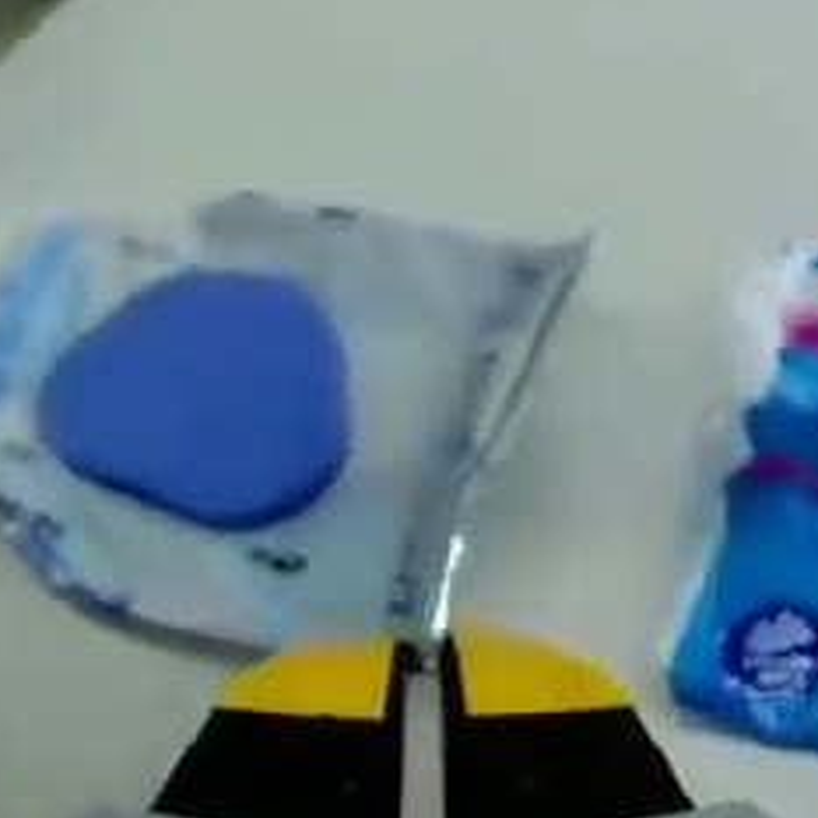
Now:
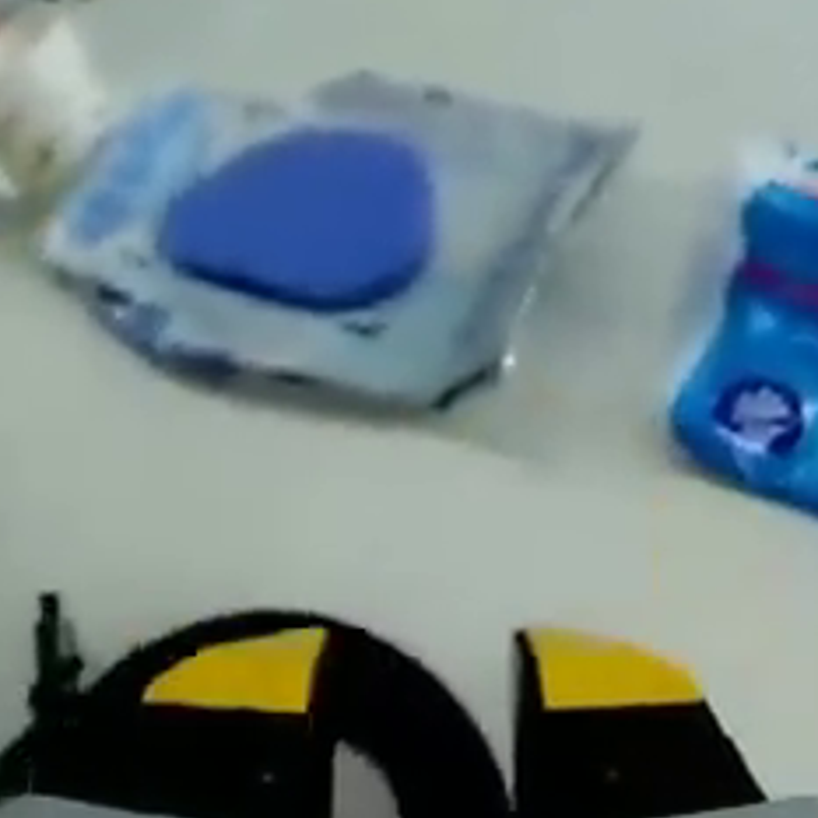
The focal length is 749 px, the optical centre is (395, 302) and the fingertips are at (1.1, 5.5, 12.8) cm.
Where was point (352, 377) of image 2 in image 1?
[271, 635]
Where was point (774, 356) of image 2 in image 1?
[792, 568]
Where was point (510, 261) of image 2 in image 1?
[445, 467]
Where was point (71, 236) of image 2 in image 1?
out of view
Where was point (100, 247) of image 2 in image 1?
out of view
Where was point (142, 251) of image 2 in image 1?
[23, 439]
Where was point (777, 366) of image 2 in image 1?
[798, 582]
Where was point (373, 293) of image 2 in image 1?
[283, 508]
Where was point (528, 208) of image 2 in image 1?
[460, 378]
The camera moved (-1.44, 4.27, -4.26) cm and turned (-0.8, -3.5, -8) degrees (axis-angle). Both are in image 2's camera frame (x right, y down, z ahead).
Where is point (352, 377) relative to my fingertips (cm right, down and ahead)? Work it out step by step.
Match in image 1: (271, 635)
Lens distortion: too large to triangulate
Depth by eye ≈ 18.5 cm
Right of the camera = (x - centre x) · depth / focal length = (352 - 395) · 18.5 / 749 = -1.1 cm
Down from the camera = (y - centre y) · depth / focal length = (377 - 302) · 18.5 / 749 = 1.9 cm
From the fingertips = (right, down, depth) - fingertips = (-1.1, 1.9, 18.5) - (1.1, 5.5, 12.8) = (-2.2, -3.6, 5.7) cm
Would closing now pinch that exact spot? no
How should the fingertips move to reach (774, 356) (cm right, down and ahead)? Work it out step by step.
Match in image 1: (792, 568)
Lens distortion: too large to triangulate
Depth by eye ≈ 14.9 cm
Right of the camera ≈ 8.3 cm
Down from the camera ≈ 1.2 cm
From the fingertips = (right, down, depth) - fingertips = (8.3, 1.2, 14.9) - (1.1, 5.5, 12.8) = (7.2, -4.3, 2.1) cm
Would closing now pinch that exact spot? no
